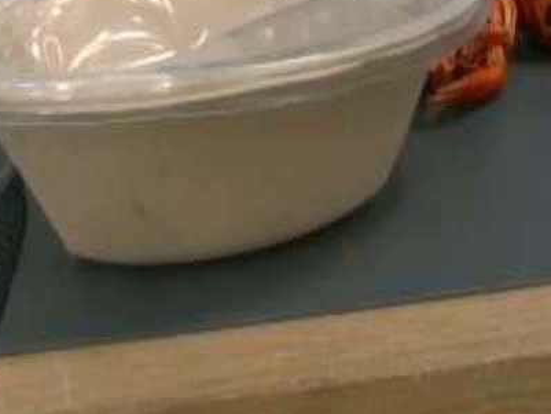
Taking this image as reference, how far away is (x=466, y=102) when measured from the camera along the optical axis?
332 mm

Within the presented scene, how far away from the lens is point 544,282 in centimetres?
22.3

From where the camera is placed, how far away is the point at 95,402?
0.194 m

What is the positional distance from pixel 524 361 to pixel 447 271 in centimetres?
3.8

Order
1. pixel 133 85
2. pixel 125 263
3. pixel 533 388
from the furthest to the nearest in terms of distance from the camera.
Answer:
pixel 125 263 > pixel 533 388 > pixel 133 85

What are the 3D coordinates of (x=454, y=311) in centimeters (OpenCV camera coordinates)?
(5.5, 2.4, 21.4)

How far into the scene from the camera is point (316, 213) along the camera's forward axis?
235 millimetres

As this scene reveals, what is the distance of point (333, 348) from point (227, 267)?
0.051 meters

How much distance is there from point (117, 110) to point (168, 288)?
71mm

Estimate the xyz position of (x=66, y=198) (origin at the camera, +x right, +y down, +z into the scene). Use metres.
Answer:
(-0.068, -0.002, 0.214)

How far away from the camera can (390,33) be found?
19.7cm

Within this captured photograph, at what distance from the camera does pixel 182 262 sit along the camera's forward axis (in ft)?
0.793

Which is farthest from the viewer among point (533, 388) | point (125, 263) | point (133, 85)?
point (125, 263)

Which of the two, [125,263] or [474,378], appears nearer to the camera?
[474,378]

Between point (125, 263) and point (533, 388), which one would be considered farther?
point (125, 263)

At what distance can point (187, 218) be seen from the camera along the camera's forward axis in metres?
0.216

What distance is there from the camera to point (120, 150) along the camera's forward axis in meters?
0.195

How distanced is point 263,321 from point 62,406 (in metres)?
0.063

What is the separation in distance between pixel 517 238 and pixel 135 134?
13.8 cm

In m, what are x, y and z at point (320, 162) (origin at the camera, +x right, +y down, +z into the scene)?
(0.014, -0.011, 0.219)

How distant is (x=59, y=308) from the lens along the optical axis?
228 millimetres

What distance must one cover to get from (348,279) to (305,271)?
0.048 ft
